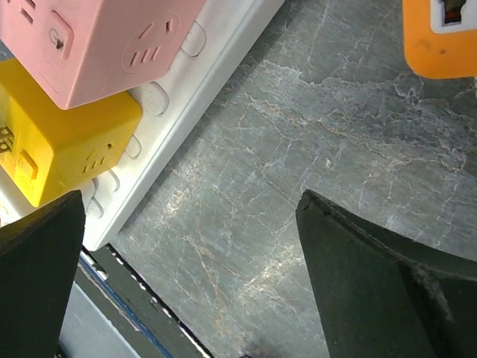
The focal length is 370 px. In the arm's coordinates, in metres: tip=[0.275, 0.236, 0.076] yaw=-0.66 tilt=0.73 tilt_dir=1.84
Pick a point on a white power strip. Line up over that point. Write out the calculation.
White power strip: pixel (235, 11)
Spot straight below the gripper: (266, 139)
Offset right in the picture ≈ -0.006 m
Offset up in the picture ≈ 0.068 m
Picture right, in the arm's axes = (cos(yaw), sin(yaw)) = (cos(-0.66), sin(-0.66)) = (0.790, -0.613)
Picture up, in the arm's axes = (-sin(yaw), cos(yaw)) = (0.613, 0.790)
Move = offset right × picture right + offset up × picture up = -0.006 × (0.790, -0.613) + 0.068 × (0.613, 0.790) = (0.037, 0.057) m
Target = tip + move = (0.275, 0.236) + (0.037, 0.057) = (0.312, 0.293) m
Length of the move = √(0.037² + 0.057²) = 0.068 m
Lined up to begin with (within 0.02 m)? 0.068 ≥ 0.02, so no
